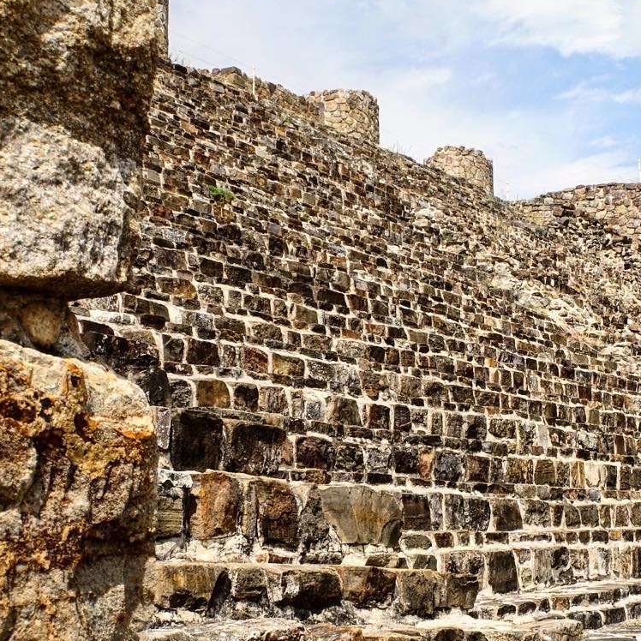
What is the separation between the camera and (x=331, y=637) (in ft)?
10.1

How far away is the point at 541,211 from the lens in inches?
819

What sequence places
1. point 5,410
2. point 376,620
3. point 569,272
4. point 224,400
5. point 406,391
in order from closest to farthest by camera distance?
point 5,410 < point 376,620 < point 224,400 < point 406,391 < point 569,272

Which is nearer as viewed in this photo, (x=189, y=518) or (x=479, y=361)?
(x=189, y=518)

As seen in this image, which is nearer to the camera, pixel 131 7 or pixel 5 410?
pixel 5 410

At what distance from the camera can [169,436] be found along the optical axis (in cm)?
475

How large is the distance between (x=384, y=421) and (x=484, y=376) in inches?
107

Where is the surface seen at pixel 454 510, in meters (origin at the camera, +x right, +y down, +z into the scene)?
(1.04, 1.48, 7.36)

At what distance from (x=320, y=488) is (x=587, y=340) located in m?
9.47

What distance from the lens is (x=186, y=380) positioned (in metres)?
5.98

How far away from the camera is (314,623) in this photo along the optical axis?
349 cm

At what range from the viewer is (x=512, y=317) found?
12.7 metres

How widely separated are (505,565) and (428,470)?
103cm

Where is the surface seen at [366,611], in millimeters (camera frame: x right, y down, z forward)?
(179, 1140, 3694)

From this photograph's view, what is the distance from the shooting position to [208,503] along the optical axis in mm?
4311

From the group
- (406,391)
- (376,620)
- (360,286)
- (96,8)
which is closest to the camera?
(96,8)

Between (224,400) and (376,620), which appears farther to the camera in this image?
(224,400)

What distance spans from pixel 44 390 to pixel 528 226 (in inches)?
677

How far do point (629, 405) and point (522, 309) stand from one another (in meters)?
2.00

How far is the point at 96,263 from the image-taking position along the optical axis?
1630mm

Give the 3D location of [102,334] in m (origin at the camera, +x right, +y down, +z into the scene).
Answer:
(-1.28, 0.08, 5.55)

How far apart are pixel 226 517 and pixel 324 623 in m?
0.99

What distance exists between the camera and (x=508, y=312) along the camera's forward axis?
12861 mm
